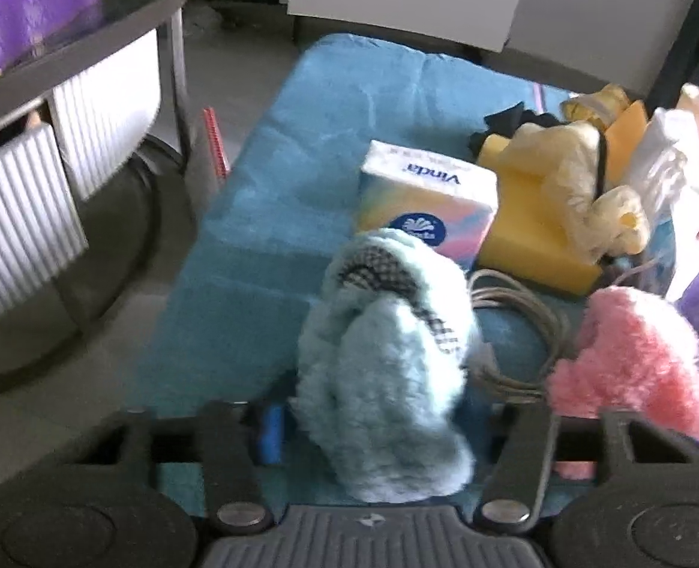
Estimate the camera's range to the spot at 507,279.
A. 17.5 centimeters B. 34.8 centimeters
A.
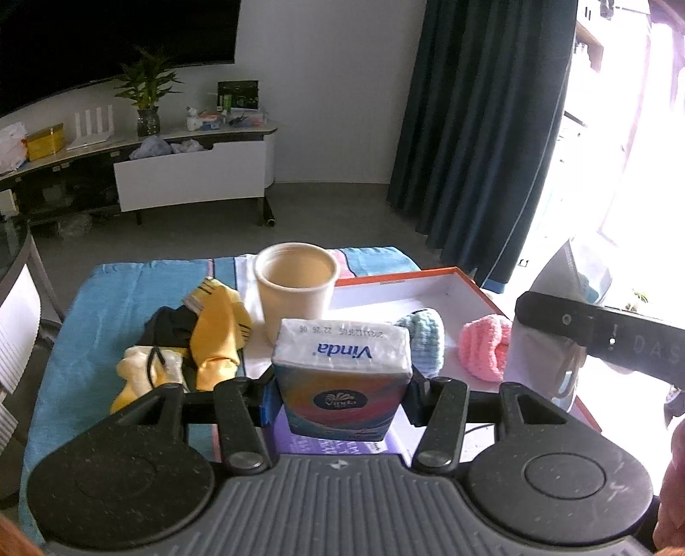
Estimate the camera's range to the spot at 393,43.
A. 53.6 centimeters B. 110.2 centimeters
B.
